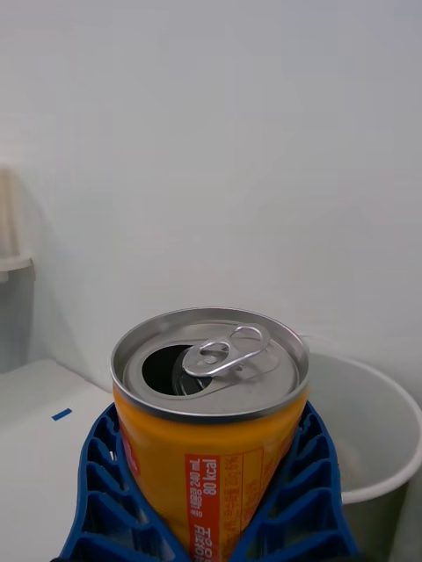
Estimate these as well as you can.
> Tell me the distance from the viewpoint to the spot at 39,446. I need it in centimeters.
56.5 cm.
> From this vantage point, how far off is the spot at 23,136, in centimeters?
67.7 cm.
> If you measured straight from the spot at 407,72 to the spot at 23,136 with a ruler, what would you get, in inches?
26.6 in.
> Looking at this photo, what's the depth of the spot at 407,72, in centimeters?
27.2 cm.
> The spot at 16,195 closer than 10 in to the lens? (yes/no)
No.
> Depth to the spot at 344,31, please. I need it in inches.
11.6 in.
